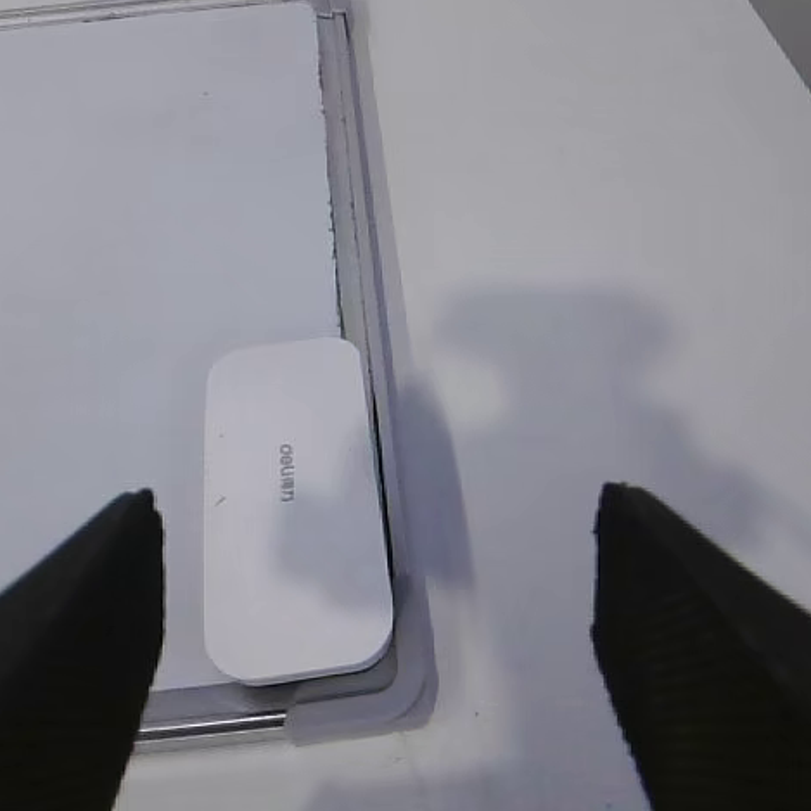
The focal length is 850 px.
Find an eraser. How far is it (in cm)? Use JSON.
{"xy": [296, 510], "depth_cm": 29.2}
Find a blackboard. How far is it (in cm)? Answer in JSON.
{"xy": [83, 187], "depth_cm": 44.5}
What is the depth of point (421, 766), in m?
0.277
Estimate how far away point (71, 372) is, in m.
0.373
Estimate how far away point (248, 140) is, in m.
0.459
